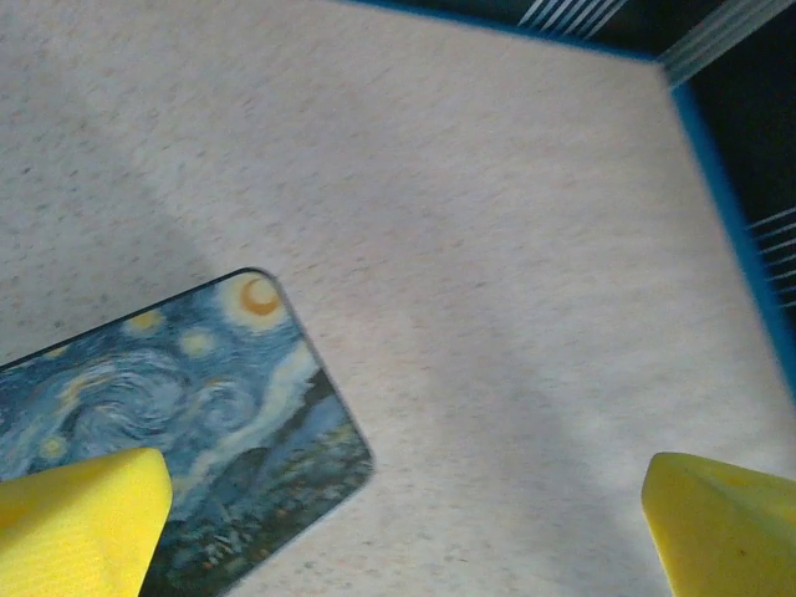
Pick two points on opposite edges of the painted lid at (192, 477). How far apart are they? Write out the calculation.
True size ≈ 12.7 cm
Opposite edges: (108, 323), (245, 573)
Apparent size = √((245 - 108)² + (573 - 323)²) = 285 px
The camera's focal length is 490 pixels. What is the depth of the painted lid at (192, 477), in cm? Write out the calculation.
Distance from the camera = focal length × true size / apparent size = 490 × 12.7 / 285 = 21.8 cm
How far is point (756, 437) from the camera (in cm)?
50.5
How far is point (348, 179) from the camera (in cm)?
38.6
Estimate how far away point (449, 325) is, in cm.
38.4
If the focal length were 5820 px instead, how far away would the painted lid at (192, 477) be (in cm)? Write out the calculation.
Distance from the camera = focal length × true size / apparent size = 5820 × 12.7 / 285 = 259.3 cm
